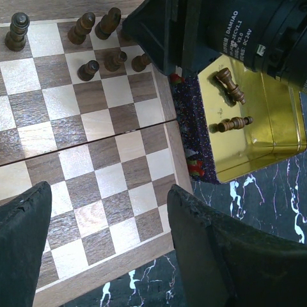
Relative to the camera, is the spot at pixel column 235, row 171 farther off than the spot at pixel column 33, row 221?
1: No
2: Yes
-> 2
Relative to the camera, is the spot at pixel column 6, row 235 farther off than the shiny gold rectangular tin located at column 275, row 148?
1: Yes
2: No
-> 2
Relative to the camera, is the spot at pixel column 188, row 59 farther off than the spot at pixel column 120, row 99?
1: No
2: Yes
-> 1
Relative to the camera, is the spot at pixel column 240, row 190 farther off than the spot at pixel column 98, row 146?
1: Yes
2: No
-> 1
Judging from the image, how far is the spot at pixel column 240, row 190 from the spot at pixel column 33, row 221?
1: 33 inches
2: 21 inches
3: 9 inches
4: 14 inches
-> 4
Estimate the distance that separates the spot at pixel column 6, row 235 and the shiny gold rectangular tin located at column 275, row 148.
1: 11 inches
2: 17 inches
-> 2
